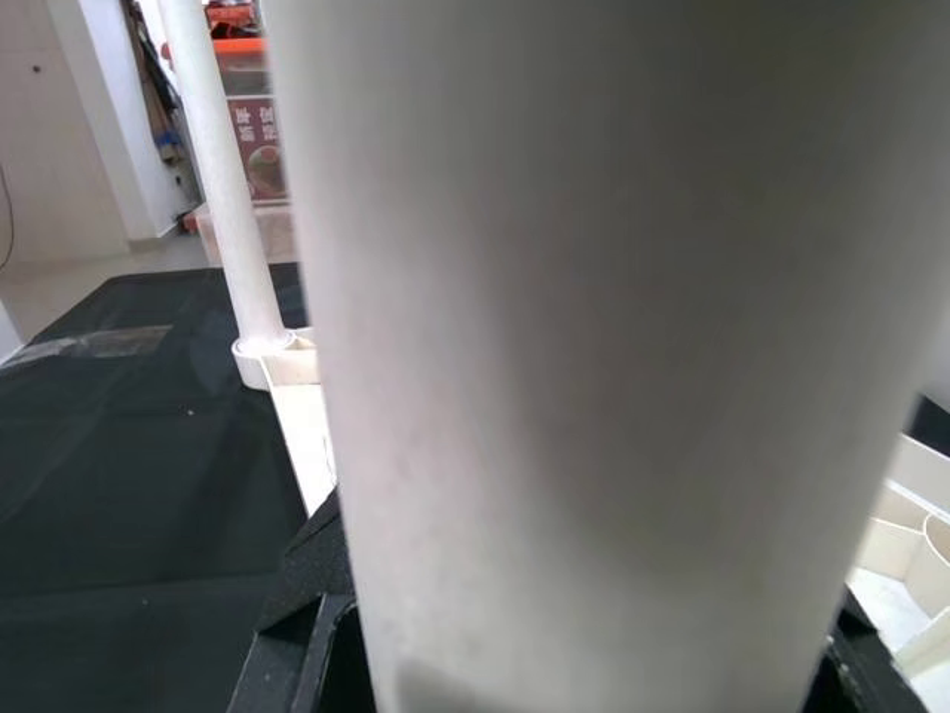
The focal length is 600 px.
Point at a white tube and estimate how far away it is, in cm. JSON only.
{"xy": [261, 330], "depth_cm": 53.8}
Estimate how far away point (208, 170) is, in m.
0.467
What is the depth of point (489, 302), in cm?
4.5
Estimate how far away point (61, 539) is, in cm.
38.1
